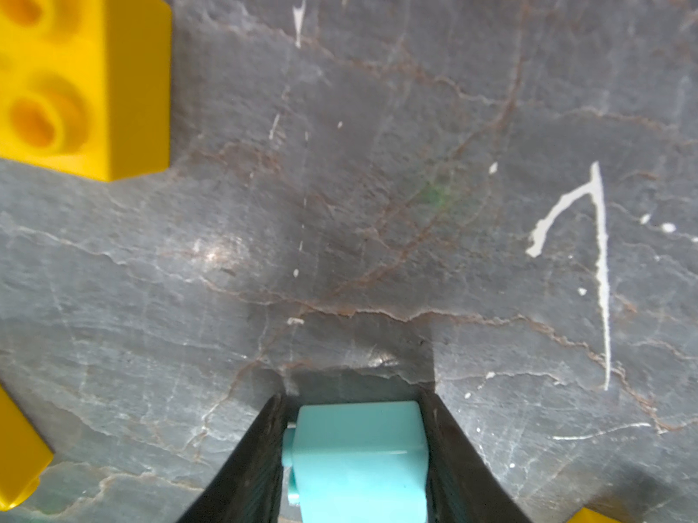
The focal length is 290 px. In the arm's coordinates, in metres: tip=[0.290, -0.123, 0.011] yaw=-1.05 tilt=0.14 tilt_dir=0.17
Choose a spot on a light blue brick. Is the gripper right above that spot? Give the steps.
Light blue brick: at (357, 457)
Spot straight below the gripper: (354, 415)
Gap right in the picture: about 0.000 m
Gap up in the picture: about 0.002 m
Picture right, in the arm's axes = (cos(yaw), sin(yaw)) = (cos(-1.05), sin(-1.05)) = (0.498, -0.867)
Picture up, in the arm's axes = (-sin(yaw), cos(yaw)) = (0.867, 0.498)
Move = gap right * picture right + gap up * picture up = 0.000 * (0.498, -0.867) + 0.002 * (0.867, 0.498) = (0.002, 0.001) m
New position = tip + move = (0.290, -0.123) + (0.002, 0.001) = (0.292, -0.122) m
Distance to move = sqrt(0.002^2 + 0.001^2) = 0.002 m
Lined up (within 0.02 m)? 0.002 < 0.02, so yes
